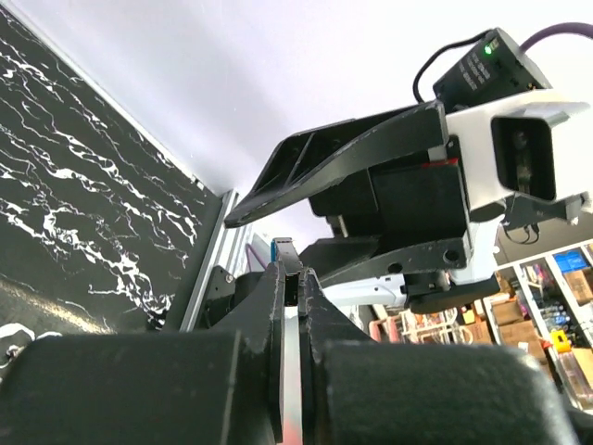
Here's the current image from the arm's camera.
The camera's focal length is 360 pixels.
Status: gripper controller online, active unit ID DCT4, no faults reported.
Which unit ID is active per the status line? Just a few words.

Unit ID DCT4

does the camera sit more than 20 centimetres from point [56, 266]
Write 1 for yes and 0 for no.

1

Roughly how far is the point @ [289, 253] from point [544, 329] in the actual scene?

393.2 centimetres.

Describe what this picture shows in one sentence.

A wrist-camera view shows black gripper fingers in the foreground, another black-and-white robot arm with a gripper at the right, a dark marbled surface at the left, and cluttered shelves behind.

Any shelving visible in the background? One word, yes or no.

Yes

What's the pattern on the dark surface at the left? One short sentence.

It has a marble-like pattern of white veins on black.

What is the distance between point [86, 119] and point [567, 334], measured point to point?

395.2 centimetres.

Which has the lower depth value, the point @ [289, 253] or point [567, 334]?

The point @ [289, 253].

